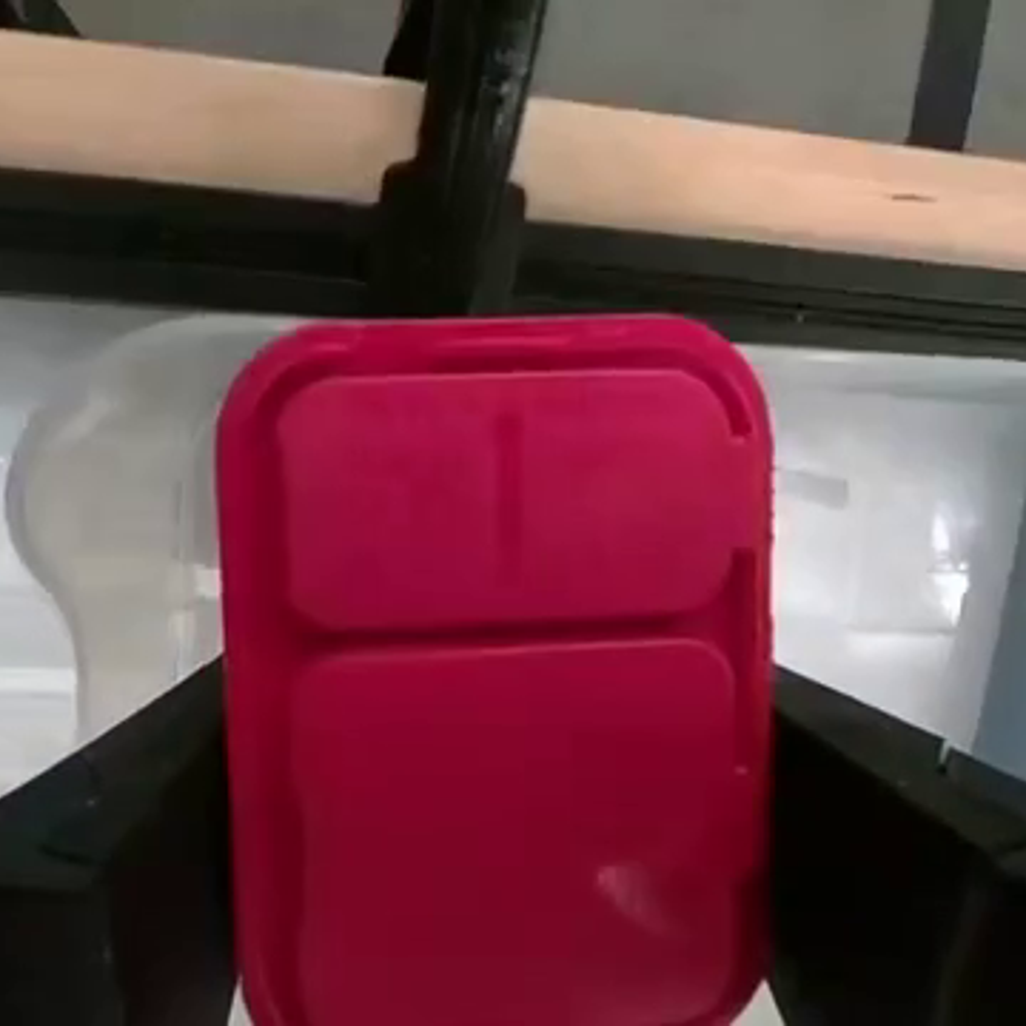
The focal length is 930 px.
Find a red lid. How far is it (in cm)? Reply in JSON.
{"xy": [494, 699], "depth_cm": 7.2}
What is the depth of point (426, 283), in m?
0.153
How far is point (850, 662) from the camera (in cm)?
21.0
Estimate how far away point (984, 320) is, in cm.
17.8
